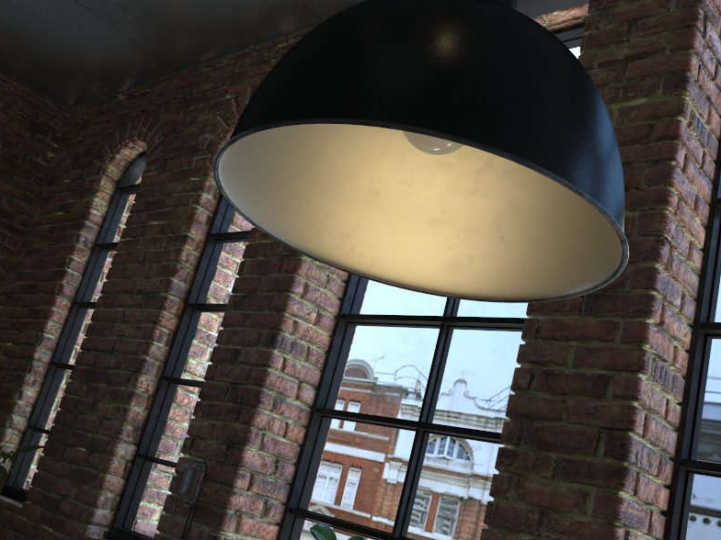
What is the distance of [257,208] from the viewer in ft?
3.87

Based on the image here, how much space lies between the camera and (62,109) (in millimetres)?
4573

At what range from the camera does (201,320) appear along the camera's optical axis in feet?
10.5

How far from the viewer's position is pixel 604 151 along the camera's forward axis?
0.90m

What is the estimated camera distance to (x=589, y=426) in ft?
6.12

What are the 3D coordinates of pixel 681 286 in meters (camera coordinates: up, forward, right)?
(-0.04, 2.01, 0.77)

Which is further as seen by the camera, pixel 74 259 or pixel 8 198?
pixel 8 198

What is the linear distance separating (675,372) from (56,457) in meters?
2.40

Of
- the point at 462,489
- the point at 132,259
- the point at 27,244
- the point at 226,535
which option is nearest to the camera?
the point at 462,489

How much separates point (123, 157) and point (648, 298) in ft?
9.50

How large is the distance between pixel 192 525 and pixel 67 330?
1649 mm

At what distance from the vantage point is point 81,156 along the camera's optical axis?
4244 millimetres

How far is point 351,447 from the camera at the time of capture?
2648 millimetres

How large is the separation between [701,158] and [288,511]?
64.2 inches

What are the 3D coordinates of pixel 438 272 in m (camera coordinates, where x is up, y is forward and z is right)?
(0.00, 1.29, 0.12)

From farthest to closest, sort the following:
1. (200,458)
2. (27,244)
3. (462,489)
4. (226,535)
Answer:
(27,244) → (200,458) → (226,535) → (462,489)

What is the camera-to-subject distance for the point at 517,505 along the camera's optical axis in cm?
190

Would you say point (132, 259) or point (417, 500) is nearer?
point (417, 500)

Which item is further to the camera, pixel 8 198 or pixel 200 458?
pixel 8 198

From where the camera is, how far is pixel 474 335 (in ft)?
8.26

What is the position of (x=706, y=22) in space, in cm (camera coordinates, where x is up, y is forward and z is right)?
(64, 216, 89)

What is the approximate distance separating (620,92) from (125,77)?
2728 mm

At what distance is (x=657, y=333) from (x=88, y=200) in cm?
295
